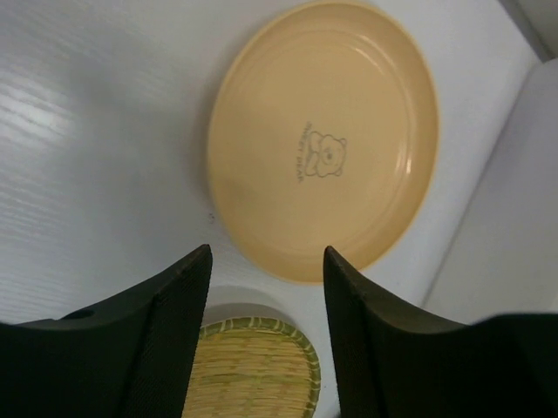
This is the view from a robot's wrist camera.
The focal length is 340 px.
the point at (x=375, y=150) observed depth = 28.8 cm
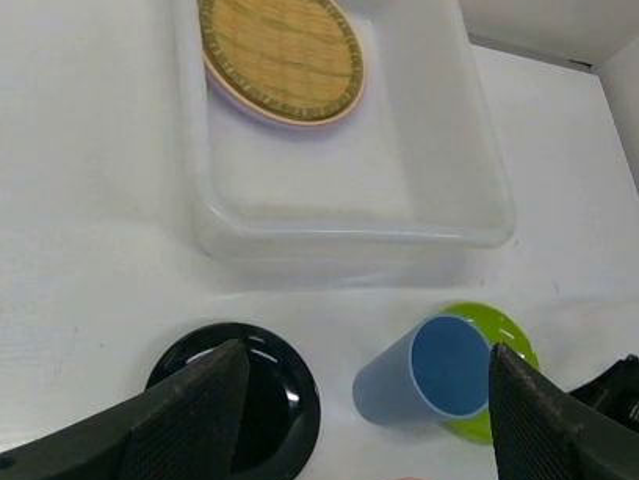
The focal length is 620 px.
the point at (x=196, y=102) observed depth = 48.7 cm
